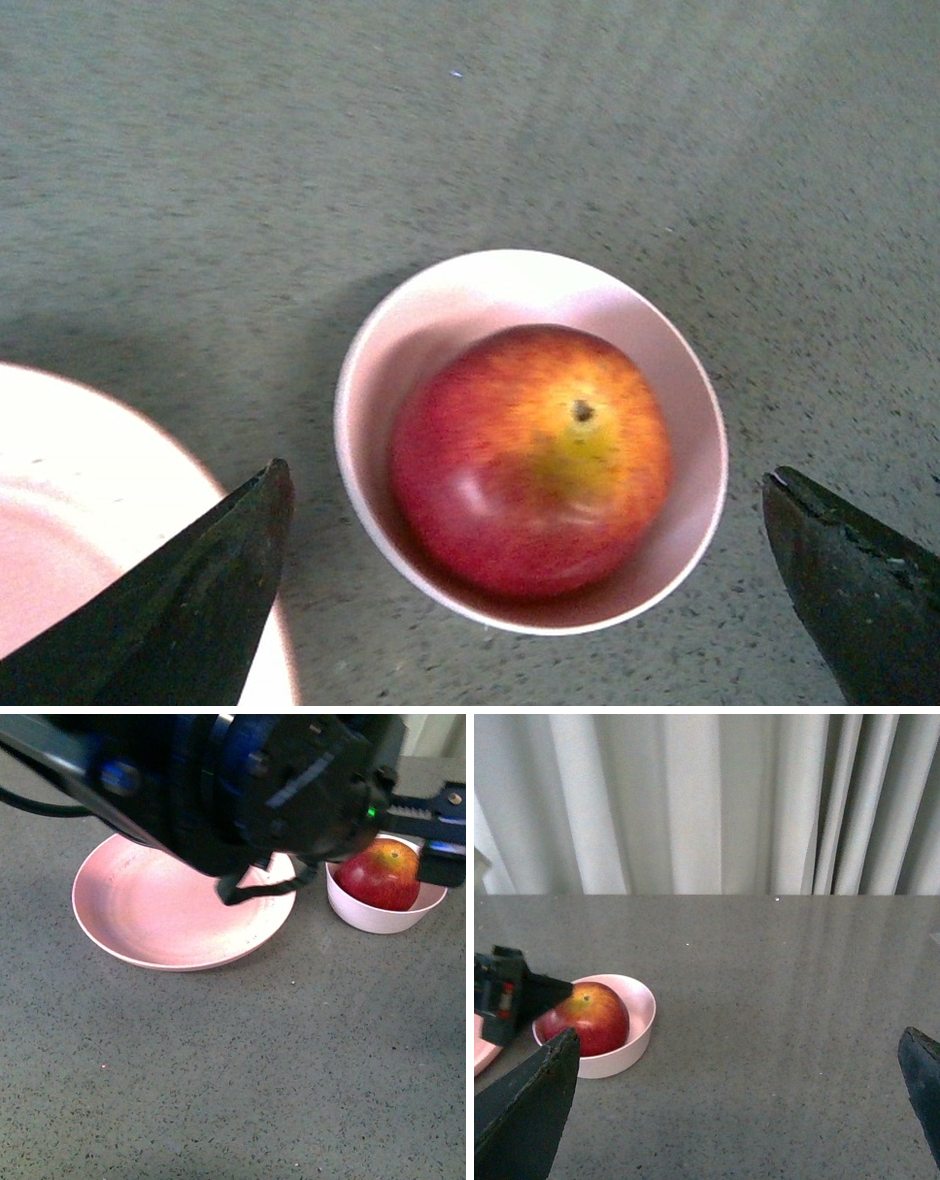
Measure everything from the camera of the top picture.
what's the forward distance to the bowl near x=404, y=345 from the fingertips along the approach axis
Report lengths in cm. The bowl near x=404, y=345 is 8.7 cm ahead.
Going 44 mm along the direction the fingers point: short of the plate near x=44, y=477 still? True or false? True
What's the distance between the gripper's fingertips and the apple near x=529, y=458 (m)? My estimate: 0.037 m.
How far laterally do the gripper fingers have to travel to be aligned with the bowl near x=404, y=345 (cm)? Around 2.9 cm left.
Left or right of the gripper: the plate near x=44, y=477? Left, that's it.
